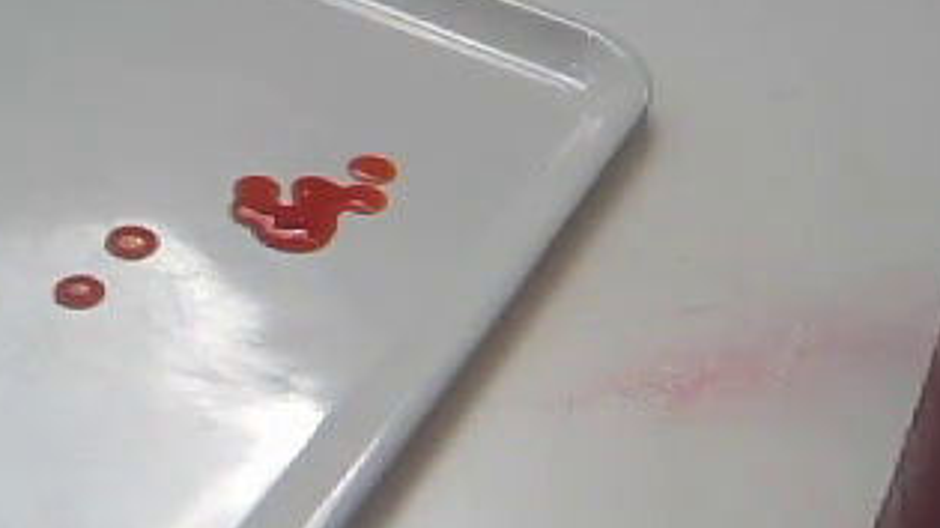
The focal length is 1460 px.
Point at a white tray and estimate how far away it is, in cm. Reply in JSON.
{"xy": [105, 43], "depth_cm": 39.0}
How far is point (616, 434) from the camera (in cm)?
32.4
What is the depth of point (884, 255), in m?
0.396
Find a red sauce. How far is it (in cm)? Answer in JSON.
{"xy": [299, 222], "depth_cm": 35.4}
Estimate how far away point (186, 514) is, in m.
0.284
